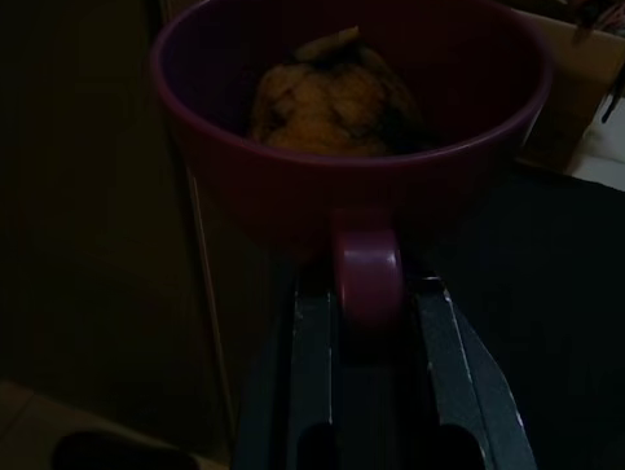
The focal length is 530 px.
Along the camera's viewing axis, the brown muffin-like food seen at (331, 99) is 6 in out.
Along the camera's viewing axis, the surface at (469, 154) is 4 in out.
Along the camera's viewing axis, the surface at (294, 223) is 4 in out.
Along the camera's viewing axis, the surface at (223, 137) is 4 in out.
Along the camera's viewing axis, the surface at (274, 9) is 6 in out.
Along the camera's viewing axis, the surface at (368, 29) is 6 in out.
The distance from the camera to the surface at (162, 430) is 33 in.
